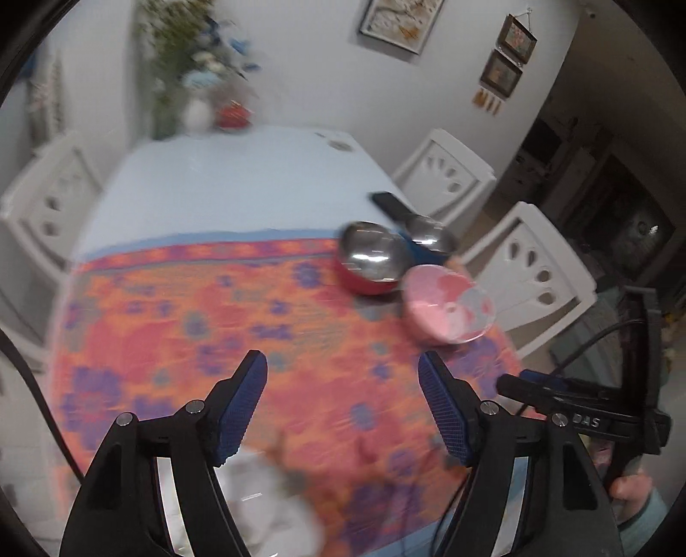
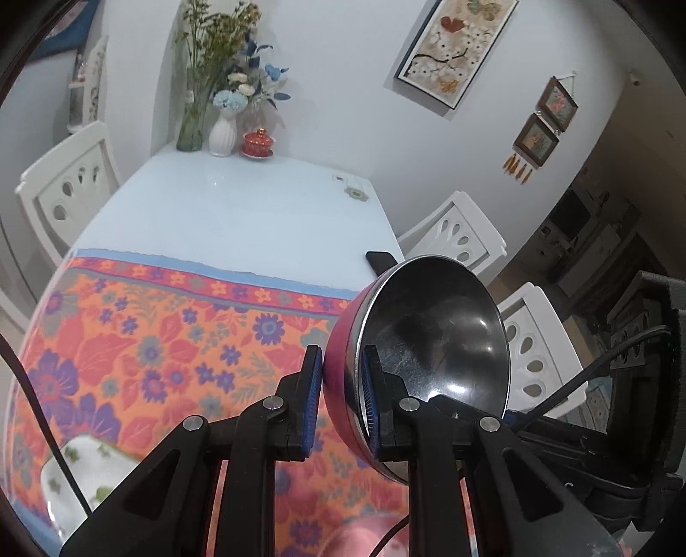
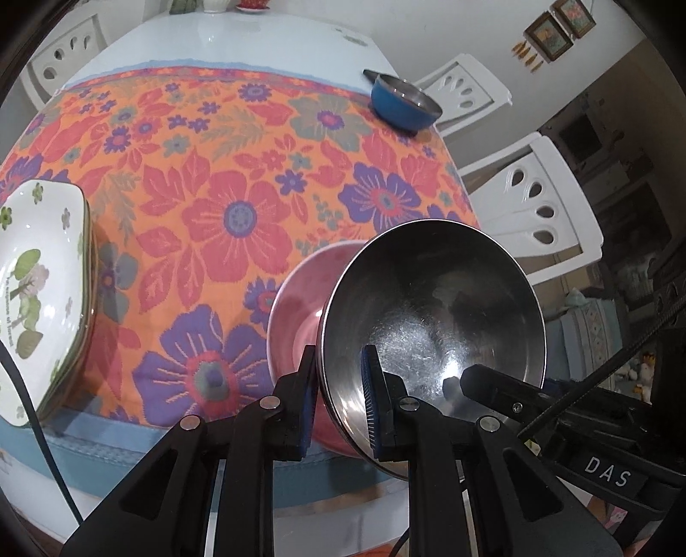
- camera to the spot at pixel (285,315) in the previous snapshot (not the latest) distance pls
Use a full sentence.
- The distance from the camera to the spot at pixel (285,315) in the previous snapshot (not the latest) comes out to 41.3 cm.
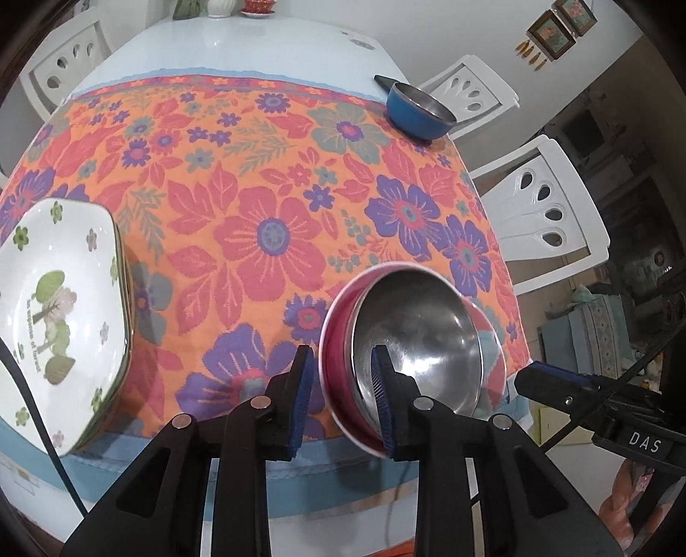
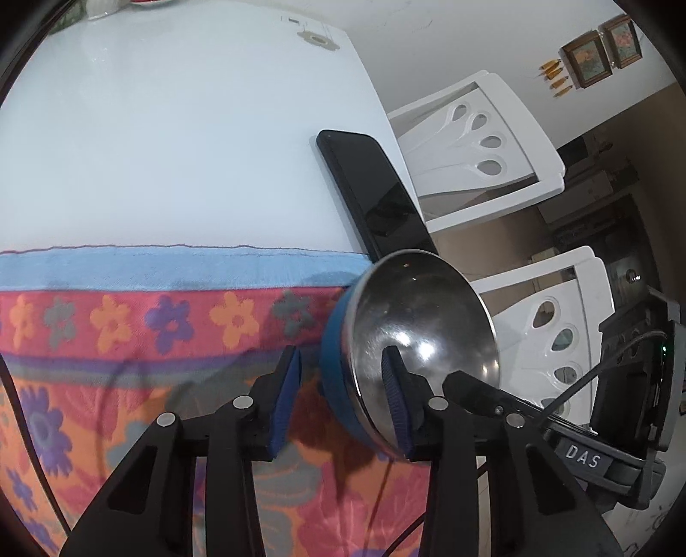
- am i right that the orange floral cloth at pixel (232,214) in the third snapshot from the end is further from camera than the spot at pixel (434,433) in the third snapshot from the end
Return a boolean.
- true
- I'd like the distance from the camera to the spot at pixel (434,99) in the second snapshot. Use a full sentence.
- Relative to the camera, the spot at pixel (434,99) in the second snapshot sits at a depth of 74.0 cm.
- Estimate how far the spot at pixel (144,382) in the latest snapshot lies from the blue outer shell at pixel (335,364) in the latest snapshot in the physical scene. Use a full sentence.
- Measured in 3D, the distance from the blue outer shell at pixel (335,364) in the latest snapshot to the spot at pixel (144,382) in the latest snapshot is 10.2 cm.
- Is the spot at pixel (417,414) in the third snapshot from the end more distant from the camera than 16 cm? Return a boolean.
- false
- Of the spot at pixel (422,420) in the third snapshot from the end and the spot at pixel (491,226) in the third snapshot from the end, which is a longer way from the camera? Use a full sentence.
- Checking the spot at pixel (422,420) in the third snapshot from the end against the spot at pixel (491,226) in the third snapshot from the end, the farther from the camera turns out to be the spot at pixel (491,226) in the third snapshot from the end.
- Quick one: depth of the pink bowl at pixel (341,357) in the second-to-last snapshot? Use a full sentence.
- The depth of the pink bowl at pixel (341,357) in the second-to-last snapshot is 12.9 cm.
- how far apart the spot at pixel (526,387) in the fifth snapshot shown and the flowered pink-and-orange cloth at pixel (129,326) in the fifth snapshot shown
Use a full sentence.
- Between the spot at pixel (526,387) in the fifth snapshot shown and the flowered pink-and-orange cloth at pixel (129,326) in the fifth snapshot shown, the distance is 54.4 cm.
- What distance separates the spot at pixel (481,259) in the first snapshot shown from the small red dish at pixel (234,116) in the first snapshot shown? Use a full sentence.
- The distance of the spot at pixel (481,259) in the first snapshot shown from the small red dish at pixel (234,116) in the first snapshot shown is about 91.2 cm.
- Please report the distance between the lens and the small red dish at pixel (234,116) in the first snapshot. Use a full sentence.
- The distance from the camera to the small red dish at pixel (234,116) in the first snapshot comes out to 65.0 cm.
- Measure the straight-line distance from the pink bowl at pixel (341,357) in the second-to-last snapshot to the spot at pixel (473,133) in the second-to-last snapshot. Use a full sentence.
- The vector from the pink bowl at pixel (341,357) in the second-to-last snapshot to the spot at pixel (473,133) in the second-to-last snapshot has a length of 77.3 cm.
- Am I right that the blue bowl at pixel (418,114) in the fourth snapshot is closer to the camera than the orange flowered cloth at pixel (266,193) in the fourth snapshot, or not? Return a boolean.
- false
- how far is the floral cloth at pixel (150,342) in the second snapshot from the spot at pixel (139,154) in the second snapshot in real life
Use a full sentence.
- From the spot at pixel (139,154) in the second snapshot to the floral cloth at pixel (150,342) in the second snapshot it is 66.8 cm.
